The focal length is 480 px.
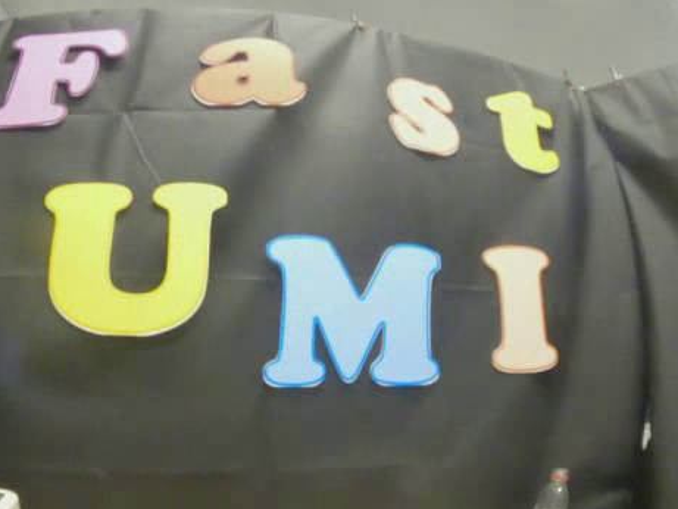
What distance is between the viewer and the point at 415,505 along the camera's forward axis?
0.863 m

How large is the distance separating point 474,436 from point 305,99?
902 mm

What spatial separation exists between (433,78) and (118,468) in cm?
122.8

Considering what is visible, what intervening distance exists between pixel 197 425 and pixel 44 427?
0.298 metres

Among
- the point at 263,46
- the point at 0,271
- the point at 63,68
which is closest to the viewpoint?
the point at 0,271

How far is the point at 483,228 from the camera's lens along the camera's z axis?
1048 millimetres

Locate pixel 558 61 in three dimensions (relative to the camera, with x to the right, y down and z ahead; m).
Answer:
(0.786, -0.789, 1.374)

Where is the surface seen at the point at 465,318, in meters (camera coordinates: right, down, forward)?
(0.276, 0.144, 0.985)

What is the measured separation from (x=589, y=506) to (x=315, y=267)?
1.025 m

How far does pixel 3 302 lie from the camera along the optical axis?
714mm

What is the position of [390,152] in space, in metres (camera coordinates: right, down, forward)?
(0.120, -0.258, 1.020)

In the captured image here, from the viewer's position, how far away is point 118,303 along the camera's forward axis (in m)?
0.773

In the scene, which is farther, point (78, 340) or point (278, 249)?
point (278, 249)

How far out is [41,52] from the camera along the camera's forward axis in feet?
2.827

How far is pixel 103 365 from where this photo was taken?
74.6cm

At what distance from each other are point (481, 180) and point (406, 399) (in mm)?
594

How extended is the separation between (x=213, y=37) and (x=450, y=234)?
2.405ft

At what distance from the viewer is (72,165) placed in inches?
32.14

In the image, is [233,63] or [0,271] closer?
[0,271]

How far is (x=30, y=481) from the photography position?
0.645 metres

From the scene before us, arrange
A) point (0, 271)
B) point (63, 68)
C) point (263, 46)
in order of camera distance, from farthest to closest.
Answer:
point (263, 46) > point (63, 68) > point (0, 271)

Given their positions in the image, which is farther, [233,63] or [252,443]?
[233,63]

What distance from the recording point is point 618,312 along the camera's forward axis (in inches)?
44.39
